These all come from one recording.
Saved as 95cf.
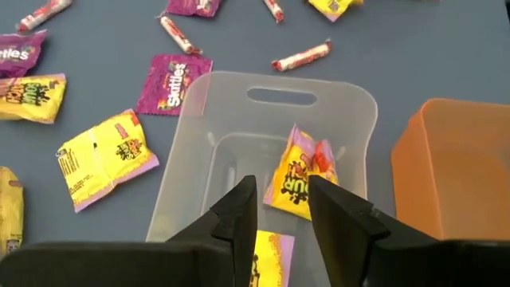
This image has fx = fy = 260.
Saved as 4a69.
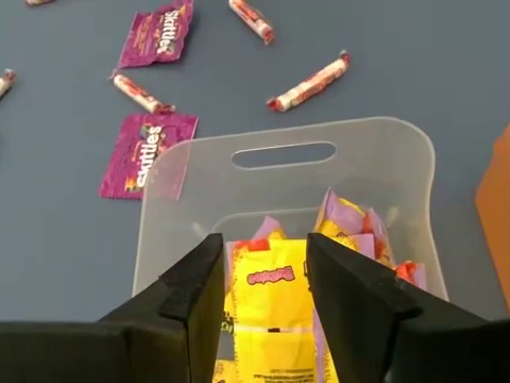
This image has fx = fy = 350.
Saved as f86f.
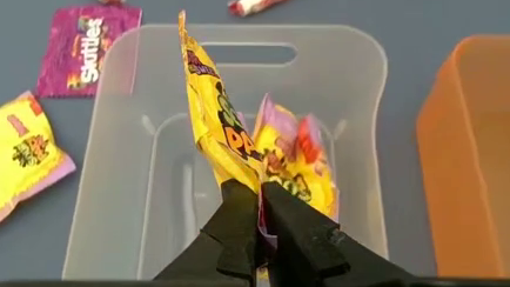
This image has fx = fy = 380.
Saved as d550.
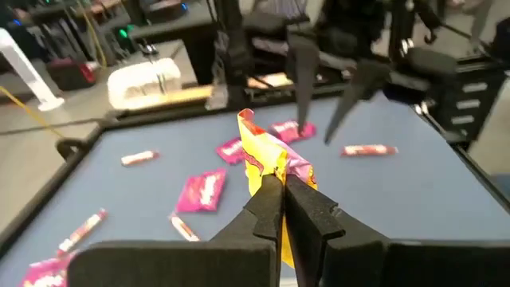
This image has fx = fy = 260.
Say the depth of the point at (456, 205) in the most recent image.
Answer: about 0.333 m
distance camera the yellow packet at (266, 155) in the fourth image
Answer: about 0.113 m
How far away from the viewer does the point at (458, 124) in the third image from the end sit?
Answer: about 0.252 m
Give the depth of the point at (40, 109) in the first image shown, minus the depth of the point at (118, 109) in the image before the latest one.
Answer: 0.058 m
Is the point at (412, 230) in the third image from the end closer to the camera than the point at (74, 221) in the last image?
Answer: yes
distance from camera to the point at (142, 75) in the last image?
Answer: about 1.680 m
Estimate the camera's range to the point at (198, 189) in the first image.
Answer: about 0.233 m
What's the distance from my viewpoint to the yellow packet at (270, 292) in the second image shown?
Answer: about 0.177 m
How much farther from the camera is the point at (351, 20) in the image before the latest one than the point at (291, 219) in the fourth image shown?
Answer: 0.207 m
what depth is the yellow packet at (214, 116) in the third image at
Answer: about 0.115 m
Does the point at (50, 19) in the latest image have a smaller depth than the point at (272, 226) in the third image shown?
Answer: no
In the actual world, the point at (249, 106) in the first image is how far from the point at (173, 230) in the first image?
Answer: about 0.116 m
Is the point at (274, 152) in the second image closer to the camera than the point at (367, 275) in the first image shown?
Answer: no
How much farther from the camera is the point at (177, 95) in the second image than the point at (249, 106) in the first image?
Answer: 0.086 m
